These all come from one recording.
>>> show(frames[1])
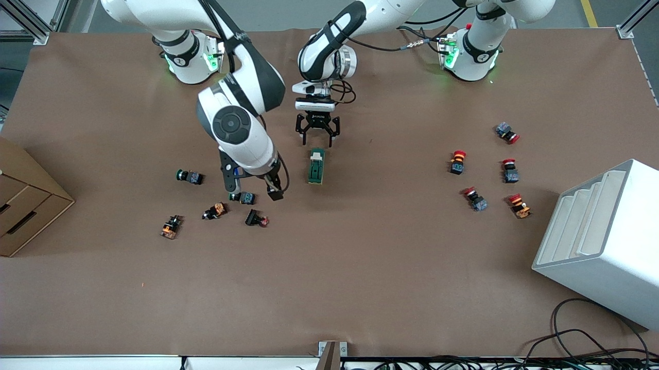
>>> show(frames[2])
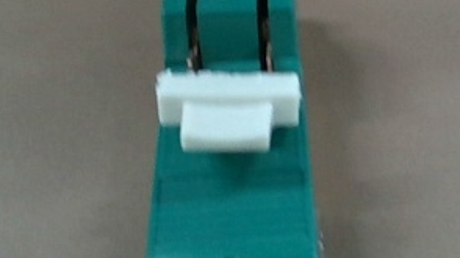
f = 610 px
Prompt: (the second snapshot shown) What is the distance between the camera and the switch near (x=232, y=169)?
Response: 0.165 meters

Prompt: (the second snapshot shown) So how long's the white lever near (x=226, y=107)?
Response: 0.037 meters

